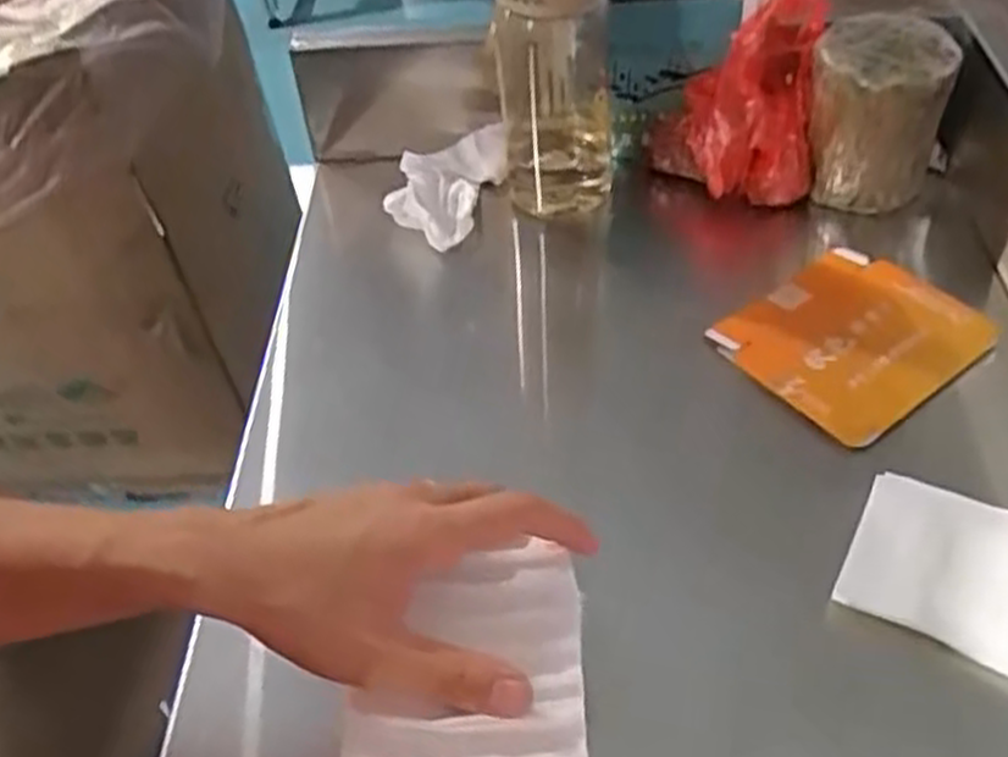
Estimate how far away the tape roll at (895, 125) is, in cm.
68.8
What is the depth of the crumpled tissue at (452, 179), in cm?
72.9
